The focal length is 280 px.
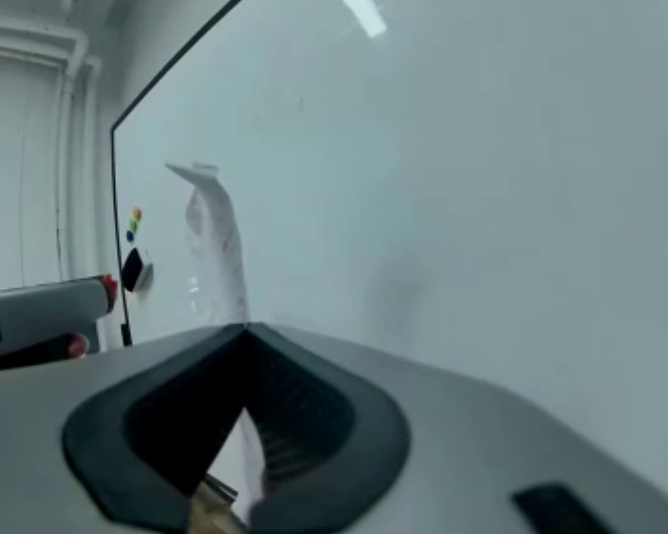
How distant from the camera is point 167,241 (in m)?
0.473

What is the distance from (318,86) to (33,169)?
192.1cm

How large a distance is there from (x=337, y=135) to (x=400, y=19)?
0.137 m

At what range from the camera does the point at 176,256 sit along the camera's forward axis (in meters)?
0.463

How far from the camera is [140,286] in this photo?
555 mm

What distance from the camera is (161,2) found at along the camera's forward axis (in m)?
0.983

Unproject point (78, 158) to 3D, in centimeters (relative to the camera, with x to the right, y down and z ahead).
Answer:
(-161.0, -62.9, 124.2)

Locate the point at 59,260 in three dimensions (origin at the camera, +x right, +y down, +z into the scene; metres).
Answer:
(-1.552, 0.063, 1.181)

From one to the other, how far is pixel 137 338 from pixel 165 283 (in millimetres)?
256

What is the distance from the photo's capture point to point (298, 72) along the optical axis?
28.8 centimetres

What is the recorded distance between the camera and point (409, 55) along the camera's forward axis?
0.234 m

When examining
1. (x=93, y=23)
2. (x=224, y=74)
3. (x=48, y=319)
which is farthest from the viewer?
(x=93, y=23)

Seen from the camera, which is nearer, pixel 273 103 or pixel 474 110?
pixel 474 110

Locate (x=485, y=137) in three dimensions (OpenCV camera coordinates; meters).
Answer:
(0.134, -0.100, 0.227)

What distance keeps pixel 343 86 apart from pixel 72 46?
2.124 metres

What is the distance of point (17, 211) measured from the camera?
37.96 inches

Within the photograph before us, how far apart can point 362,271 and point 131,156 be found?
0.591 m

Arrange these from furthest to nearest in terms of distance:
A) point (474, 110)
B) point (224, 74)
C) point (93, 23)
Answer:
point (93, 23)
point (224, 74)
point (474, 110)

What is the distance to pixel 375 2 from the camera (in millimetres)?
229

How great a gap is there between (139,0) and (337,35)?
2.320 meters

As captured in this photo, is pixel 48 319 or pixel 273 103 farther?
pixel 273 103

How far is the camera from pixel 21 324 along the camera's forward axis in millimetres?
92
